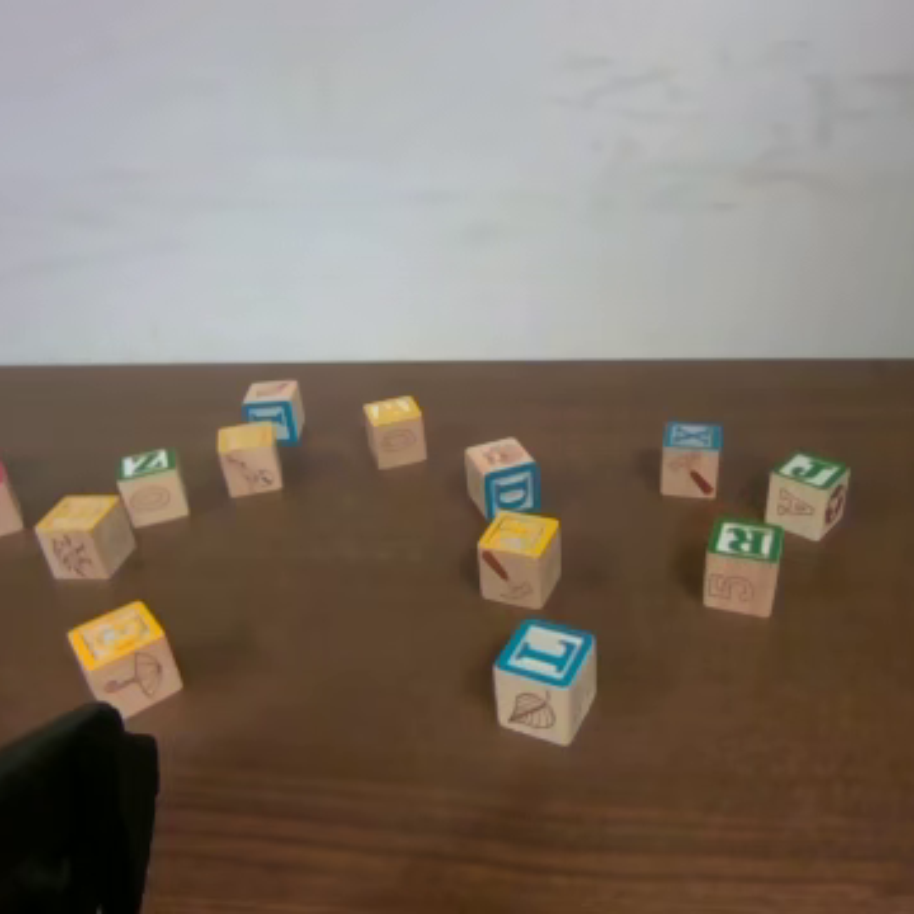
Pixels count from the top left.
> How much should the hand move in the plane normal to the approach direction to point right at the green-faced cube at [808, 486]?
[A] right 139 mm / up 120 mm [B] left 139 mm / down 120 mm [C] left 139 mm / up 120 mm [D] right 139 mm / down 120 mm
[D]
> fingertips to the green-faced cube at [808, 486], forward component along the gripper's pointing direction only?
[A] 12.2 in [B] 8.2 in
[A]
